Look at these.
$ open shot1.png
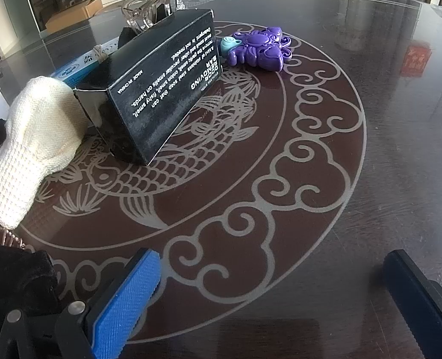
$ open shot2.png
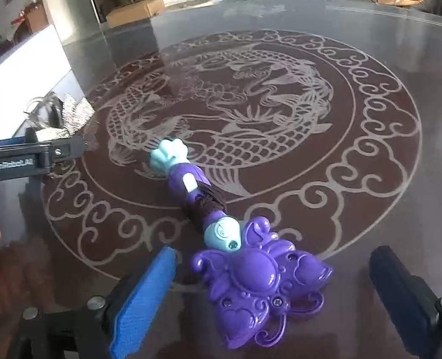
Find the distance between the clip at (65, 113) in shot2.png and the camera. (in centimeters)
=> Maybe 22.8 centimeters.
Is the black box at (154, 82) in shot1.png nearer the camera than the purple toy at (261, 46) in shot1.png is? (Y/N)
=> Y
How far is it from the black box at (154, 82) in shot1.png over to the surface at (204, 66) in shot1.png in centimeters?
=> Best guess: 5.1 centimeters.
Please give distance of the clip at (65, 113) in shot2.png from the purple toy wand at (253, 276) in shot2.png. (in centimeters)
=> I get 23.7 centimeters.
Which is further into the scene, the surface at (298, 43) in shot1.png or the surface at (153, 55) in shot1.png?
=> It would be the surface at (298, 43) in shot1.png.
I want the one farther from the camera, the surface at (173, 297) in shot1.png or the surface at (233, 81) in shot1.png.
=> The surface at (233, 81) in shot1.png sits farther back.
